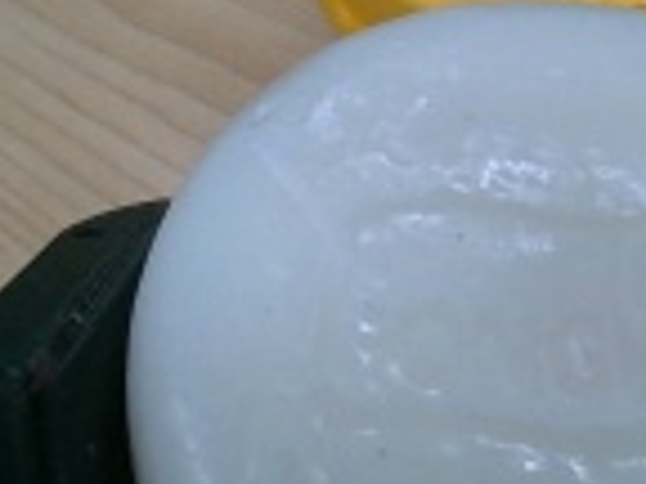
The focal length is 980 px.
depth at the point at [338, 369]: 7 centimetres
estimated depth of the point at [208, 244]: 8 centimetres
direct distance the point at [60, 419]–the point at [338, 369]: 2 centimetres
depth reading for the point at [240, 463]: 7 centimetres
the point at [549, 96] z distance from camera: 8 centimetres
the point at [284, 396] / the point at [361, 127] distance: 2 centimetres
